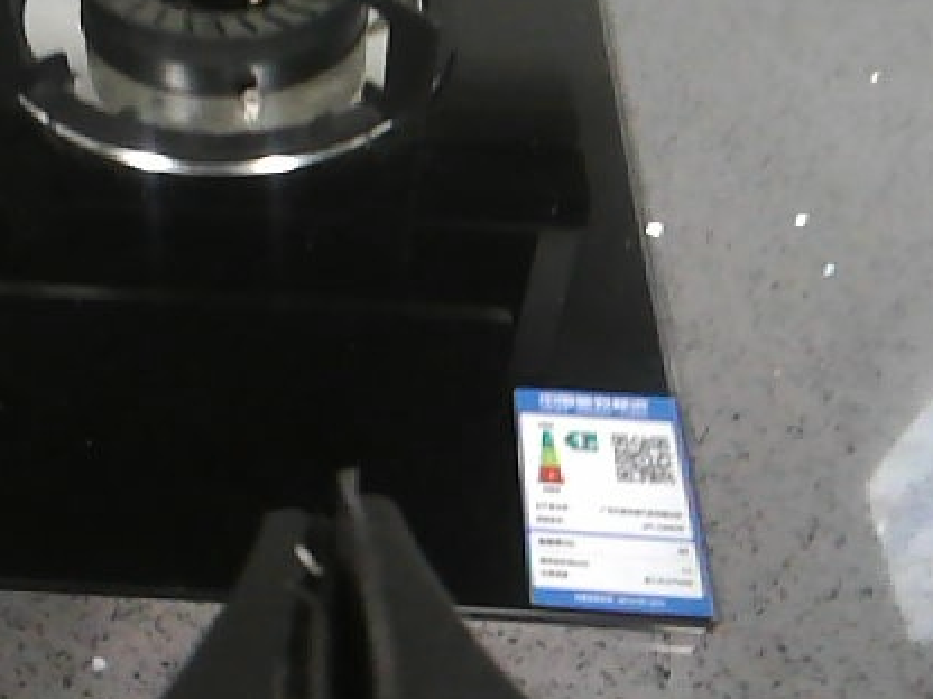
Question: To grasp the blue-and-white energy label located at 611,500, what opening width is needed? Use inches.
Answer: 2 inches

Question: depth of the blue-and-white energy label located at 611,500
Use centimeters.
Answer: 30 centimeters

